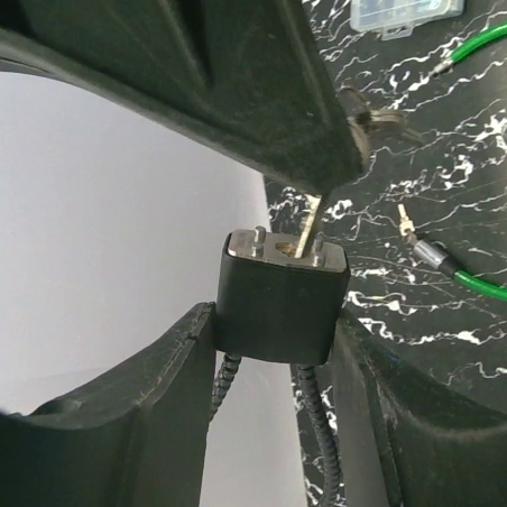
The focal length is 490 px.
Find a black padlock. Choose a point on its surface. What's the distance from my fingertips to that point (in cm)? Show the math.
Where the fingertips would meet: at (271, 314), depth ~ 14.9 cm
Black padlock: at (279, 302), depth ~ 12.6 cm
Forward = object depth - fingertip depth = 12.6 - 14.9 = -2.3 cm
Right of the fingertips ~ 0.2 cm
Down from the fingertips ~ -0.6 cm
Straight-line distance = sqrt(forward**2 + right**2 + down**2) = sqrt((-2.3)**2 + 0.2**2 + (-0.6)**2) = 2.4 cm
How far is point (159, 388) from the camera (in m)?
0.082
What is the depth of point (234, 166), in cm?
84.1
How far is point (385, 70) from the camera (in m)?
0.613
